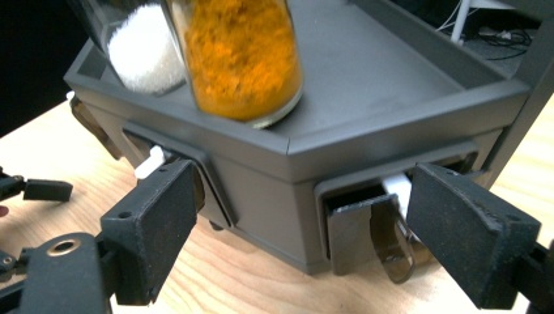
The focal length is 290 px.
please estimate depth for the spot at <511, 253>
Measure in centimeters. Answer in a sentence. The spot at <511, 253> lies at roughly 6.2 centimeters from the camera.
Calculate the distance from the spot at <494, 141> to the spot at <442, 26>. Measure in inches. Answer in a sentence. A string stretched from the spot at <494, 141> to the spot at <442, 26> would measure 71.8 inches.
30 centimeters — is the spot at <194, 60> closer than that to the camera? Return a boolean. True
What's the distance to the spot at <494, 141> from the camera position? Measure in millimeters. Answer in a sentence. The z-distance from the camera to the spot at <494, 141> is 132 millimeters.
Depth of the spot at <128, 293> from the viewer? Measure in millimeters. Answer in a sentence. Looking through the camera, the spot at <128, 293> is about 68 millimeters away.
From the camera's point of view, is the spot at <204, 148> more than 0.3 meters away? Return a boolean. False
